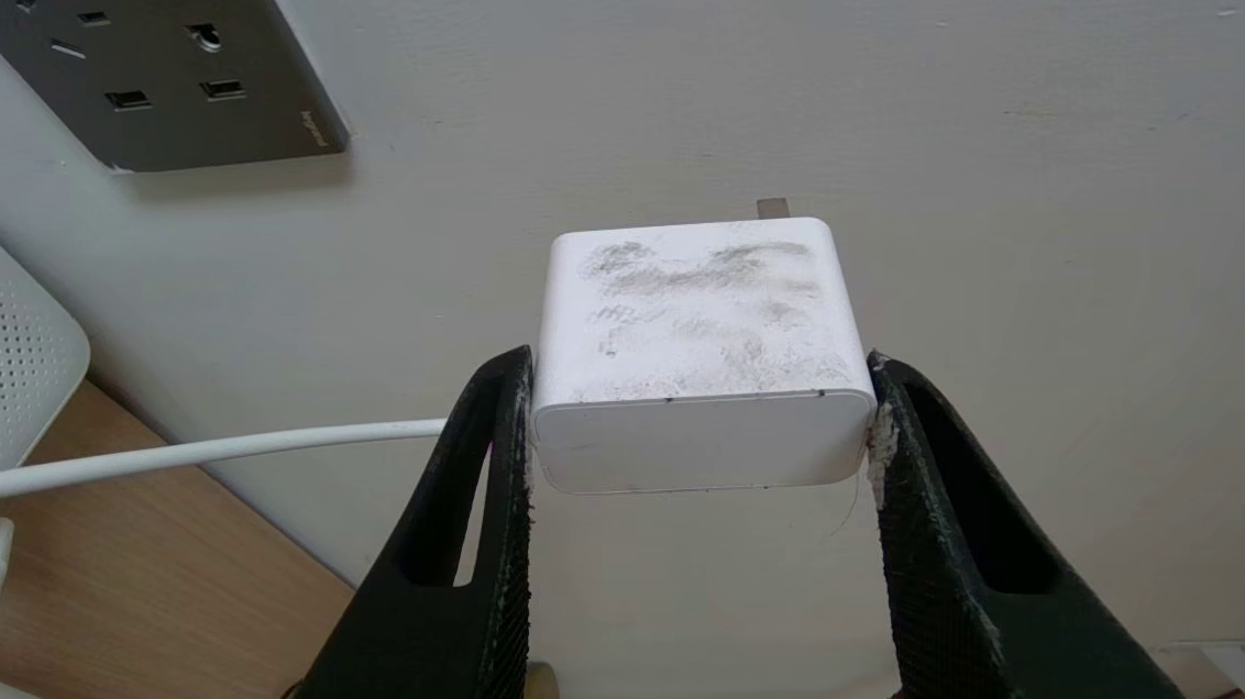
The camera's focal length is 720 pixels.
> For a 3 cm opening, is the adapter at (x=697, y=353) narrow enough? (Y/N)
N
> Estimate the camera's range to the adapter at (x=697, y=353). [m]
0.121 m or so.
